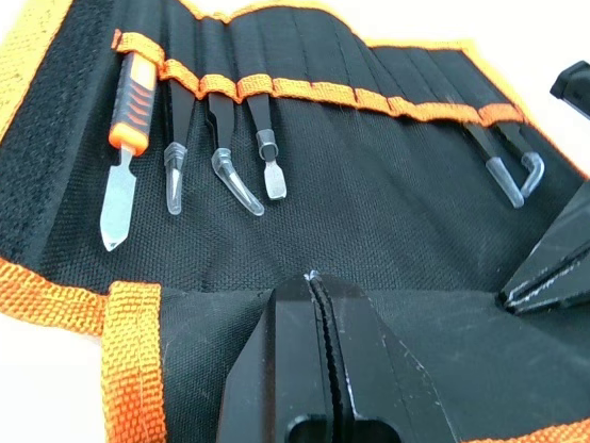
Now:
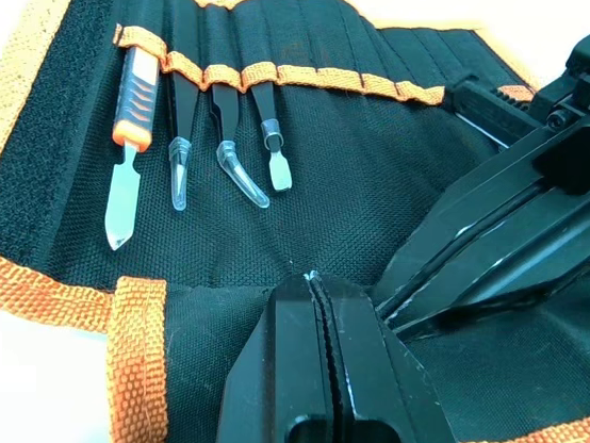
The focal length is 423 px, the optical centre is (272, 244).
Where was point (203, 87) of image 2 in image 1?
[200, 96]
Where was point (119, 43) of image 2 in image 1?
[118, 48]
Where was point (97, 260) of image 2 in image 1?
[89, 261]
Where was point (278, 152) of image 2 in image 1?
[273, 162]
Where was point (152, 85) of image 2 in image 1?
[150, 91]
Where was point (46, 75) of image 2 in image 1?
[44, 75]
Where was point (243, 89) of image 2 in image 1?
[239, 100]
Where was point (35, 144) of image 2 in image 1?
[31, 142]
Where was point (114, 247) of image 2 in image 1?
[108, 248]
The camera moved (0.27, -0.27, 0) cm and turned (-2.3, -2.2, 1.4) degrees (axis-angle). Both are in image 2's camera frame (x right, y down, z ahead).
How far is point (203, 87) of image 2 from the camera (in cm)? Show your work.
Same point in image 1: (200, 96)
Lens distortion: small
Without the rotation = (200, 96) rotated by (2.3, 2.2, -1.4) degrees = (212, 79)
Shift in x = 212 - 203 = 9 px, too small to triangulate
Depth by eye ≈ 14.6 cm
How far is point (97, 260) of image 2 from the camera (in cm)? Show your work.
Same point in image 1: (89, 261)
Lens distortion: small
Without the rotation = (89, 261) rotated by (2.3, 2.2, -1.4) degrees = (108, 248)
Shift in y = 248 - 260 = -12 px
Pixels from centre = 248 - 244 = 4 px
Depth = (focal length * move down - pixels from centre * move ahead) / shift = (423 * (-0.27) - 4 * 0) / (-12) = (-114.21 - 0) / (-12) = -114.21 / (-12) = 9.5 cm
